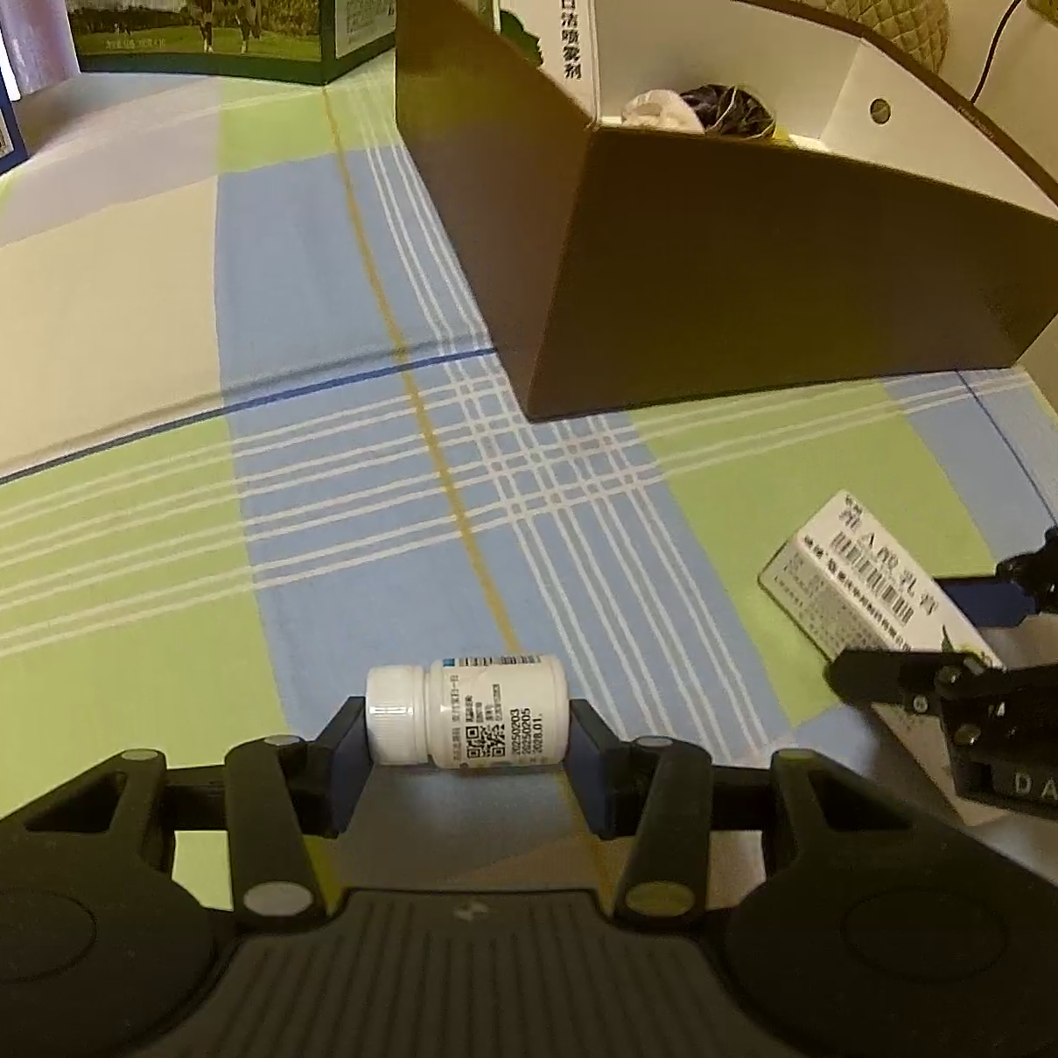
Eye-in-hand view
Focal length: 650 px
Query: Could a parallel gripper set to 39 mm close around the small white pill bottle near (x=465, y=712)? Answer yes or no.
Result: yes
Query: How much does the small white pill bottle near (x=465, y=712) measure along its longest side?
Result: 45 mm
Query: Guess how far the small white pill bottle near (x=465, y=712) is from the lens.
Result: 141 mm
